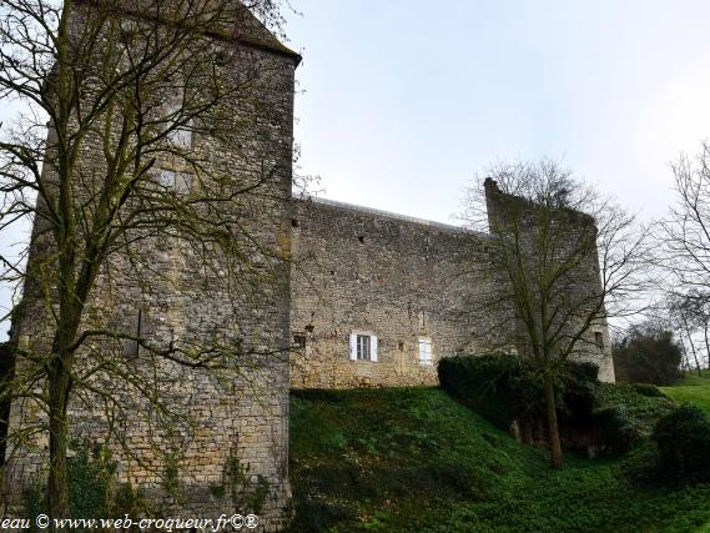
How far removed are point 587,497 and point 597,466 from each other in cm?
275

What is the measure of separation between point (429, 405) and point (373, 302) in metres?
5.39

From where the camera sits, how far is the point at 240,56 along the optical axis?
11.6 m

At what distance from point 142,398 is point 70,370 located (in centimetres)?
353

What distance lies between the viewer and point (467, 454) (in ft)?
44.4

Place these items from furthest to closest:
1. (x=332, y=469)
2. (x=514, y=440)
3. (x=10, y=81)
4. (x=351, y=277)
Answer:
(x=351, y=277) > (x=514, y=440) > (x=332, y=469) > (x=10, y=81)

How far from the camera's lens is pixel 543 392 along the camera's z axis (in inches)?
635

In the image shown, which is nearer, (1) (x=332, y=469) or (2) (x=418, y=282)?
(1) (x=332, y=469)

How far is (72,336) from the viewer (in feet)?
21.3

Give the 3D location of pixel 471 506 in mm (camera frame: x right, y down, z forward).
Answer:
(2134, 4412, 11492)

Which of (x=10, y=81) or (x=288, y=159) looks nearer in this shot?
(x=10, y=81)

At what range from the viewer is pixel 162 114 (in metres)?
11.1

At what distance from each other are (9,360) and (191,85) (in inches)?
274

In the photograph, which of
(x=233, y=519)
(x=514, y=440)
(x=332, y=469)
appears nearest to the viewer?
(x=233, y=519)

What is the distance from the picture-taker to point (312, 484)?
10921 mm

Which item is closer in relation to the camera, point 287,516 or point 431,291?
point 287,516

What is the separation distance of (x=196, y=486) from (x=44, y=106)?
5.87 metres

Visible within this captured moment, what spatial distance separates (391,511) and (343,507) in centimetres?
90

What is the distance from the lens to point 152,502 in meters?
9.08

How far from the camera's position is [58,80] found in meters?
7.08

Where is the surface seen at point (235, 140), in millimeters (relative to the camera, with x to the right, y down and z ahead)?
(-2187, -2299, 11273)

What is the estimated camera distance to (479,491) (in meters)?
12.2

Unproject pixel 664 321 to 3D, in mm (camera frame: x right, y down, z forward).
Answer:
(6850, 1217, 13942)
